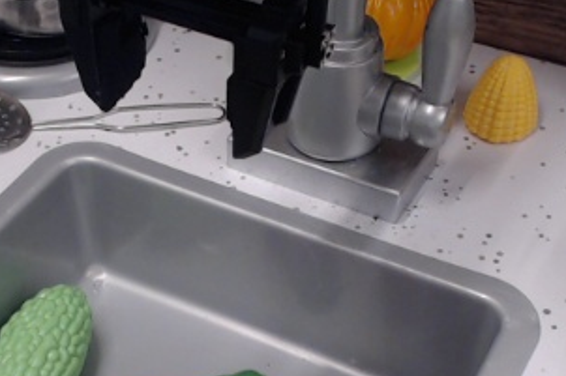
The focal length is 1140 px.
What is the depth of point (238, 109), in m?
0.359
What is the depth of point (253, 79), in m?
0.348
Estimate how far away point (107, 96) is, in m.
0.392
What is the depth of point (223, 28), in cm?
35.3
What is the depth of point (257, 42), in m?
0.337
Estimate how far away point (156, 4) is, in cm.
36.0
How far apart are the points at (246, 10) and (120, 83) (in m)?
0.065
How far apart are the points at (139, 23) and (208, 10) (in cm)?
4.9
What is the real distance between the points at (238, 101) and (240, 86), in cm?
0.6
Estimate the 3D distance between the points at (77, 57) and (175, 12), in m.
0.041
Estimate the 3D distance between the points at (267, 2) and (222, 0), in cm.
2.0
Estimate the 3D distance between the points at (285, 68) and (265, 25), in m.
0.017
